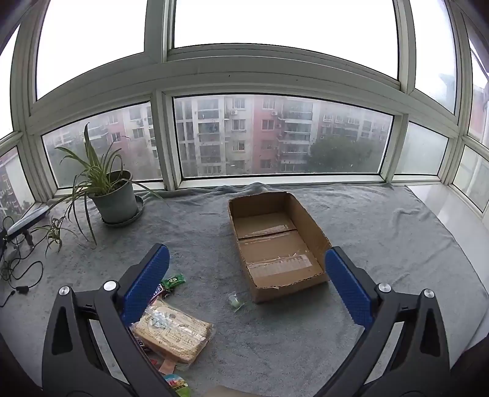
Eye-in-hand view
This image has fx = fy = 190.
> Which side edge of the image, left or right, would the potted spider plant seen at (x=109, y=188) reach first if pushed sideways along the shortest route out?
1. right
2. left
2.
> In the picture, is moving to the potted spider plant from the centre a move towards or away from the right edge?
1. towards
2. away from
2.
